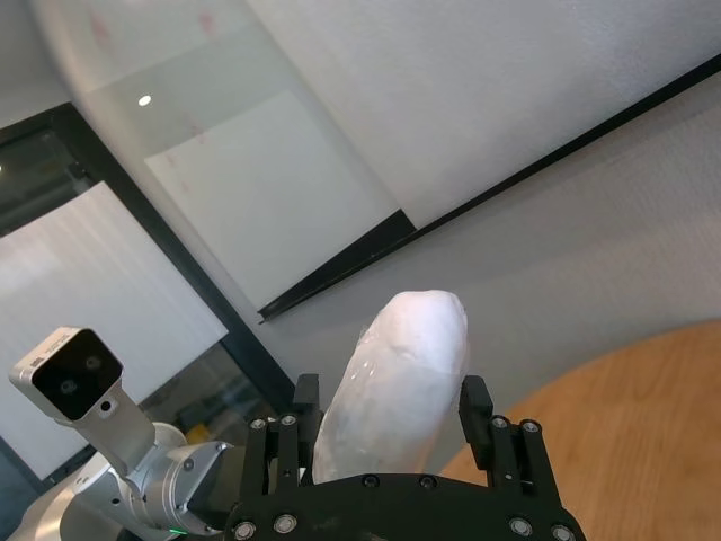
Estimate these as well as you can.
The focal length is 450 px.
Query: From this vantage point, how far off is the bag at (400, 378)? Use cm.
Result: 13.8
Query: Report the depth value at the spot at pixel (544, 125). Use cm.
Result: 46.2
Query: Between the bag at (400, 378) and the spot at pixel (544, 238), how far is it? Use cm.
Result: 50.3
Query: Check if the spot at pixel (215, 239) is closer to camera than the spot at pixel (297, 45). Answer yes or no.
Result: No.
Query: At what distance from the camera does the spot at pixel (159, 325) appear? Use cm.
Result: 220.2
Query: Which is farther from the spot the photo was taken from, the spot at pixel (225, 283) or the spot at pixel (535, 251)?
Result: spot at pixel (225, 283)
Query: Can you tell how far the spot at pixel (544, 238) is from the camera? Use cm.
Result: 57.9
